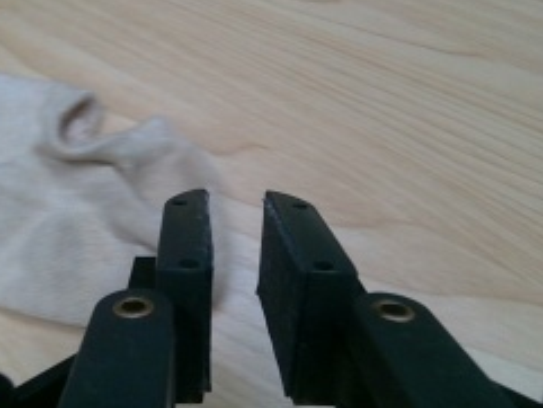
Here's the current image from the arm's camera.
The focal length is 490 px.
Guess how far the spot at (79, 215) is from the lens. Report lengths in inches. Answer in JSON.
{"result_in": 5.8}
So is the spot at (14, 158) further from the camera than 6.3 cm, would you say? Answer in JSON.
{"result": true}
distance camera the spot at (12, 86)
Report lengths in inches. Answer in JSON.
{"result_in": 6.8}
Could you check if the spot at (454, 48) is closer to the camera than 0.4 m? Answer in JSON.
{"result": true}
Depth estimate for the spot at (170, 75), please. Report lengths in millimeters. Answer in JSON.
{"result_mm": 188}
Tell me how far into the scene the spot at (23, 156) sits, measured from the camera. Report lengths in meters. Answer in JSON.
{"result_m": 0.157}
